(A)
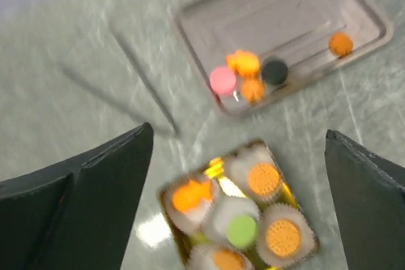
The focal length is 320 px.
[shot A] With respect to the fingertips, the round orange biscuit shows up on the right side of the frame.
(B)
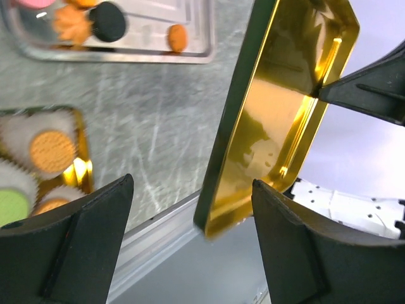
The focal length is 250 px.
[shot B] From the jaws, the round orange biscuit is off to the left as seen in the photo.
